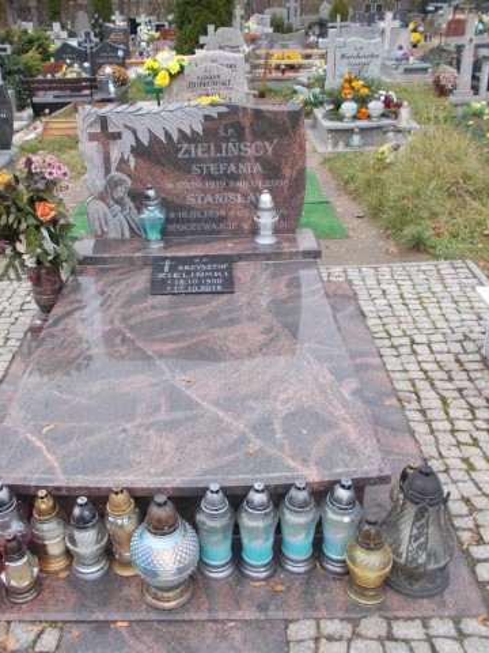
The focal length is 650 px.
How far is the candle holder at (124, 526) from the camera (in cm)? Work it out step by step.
Edge pixels: (122, 487), (122, 576)
True size ≈ 25.0 cm
Size in pixels = 576 - 487 = 89 px
Depth = focal length · true size / size in pixels = 650 · 25.0 / 89 = 182.6 cm
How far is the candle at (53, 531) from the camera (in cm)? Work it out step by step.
Edge pixels: (43, 489), (54, 573)
True size ≈ 24.4 cm
Size in pixels = √((54 - 43)² + (573 - 489)²) = 85 px
Depth = focal length · true size / size in pixels = 650 · 24.4 / 85 = 186.6 cm
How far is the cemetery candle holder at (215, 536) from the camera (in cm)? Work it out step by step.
Edge pixels: (214, 482), (214, 579)
True size ≈ 27.1 cm
Size in pixels = 579 - 482 = 97 px
Depth = focal length · true size / size in pixels = 650 · 27.1 / 97 = 181.6 cm
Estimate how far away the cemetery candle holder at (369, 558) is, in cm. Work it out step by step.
Edge pixels: (369, 520), (369, 606)
True size ≈ 23.3 cm
Size in pixels = 606 - 520 = 86 px
Depth = focal length · true size / size in pixels = 650 · 23.3 / 86 = 176.1 cm
